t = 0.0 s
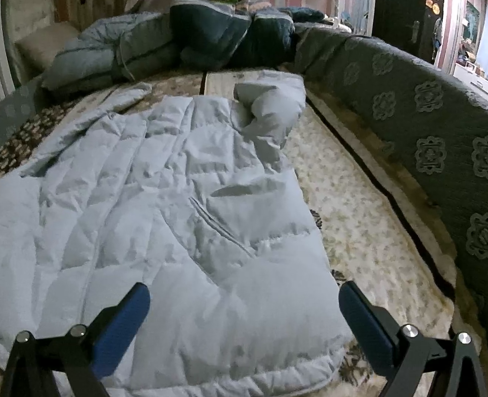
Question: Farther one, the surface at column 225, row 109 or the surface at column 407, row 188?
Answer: surface at column 225, row 109

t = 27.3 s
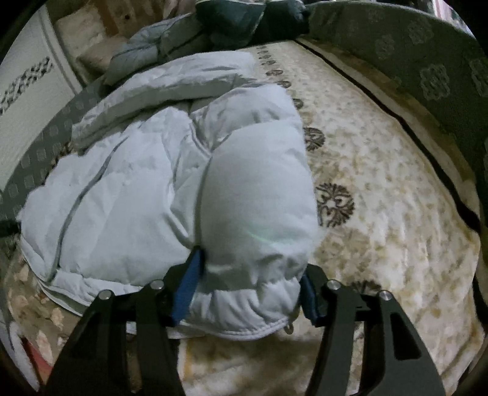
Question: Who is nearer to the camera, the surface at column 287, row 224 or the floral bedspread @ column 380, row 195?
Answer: surface at column 287, row 224

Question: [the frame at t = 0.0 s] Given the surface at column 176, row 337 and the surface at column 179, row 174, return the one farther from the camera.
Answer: surface at column 179, row 174

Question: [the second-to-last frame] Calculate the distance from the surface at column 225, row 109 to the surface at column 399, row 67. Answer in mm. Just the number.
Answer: 418

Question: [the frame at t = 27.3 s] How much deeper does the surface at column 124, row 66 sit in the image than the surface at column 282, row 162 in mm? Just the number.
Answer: 696

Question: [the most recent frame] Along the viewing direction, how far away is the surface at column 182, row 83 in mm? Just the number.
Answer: 246

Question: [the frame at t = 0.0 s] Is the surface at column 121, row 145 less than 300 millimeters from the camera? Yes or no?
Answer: No.

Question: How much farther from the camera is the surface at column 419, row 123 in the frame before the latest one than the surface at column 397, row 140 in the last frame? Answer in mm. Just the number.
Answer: 157

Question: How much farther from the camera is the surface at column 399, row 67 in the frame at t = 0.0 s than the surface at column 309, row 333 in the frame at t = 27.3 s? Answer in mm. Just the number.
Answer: 269

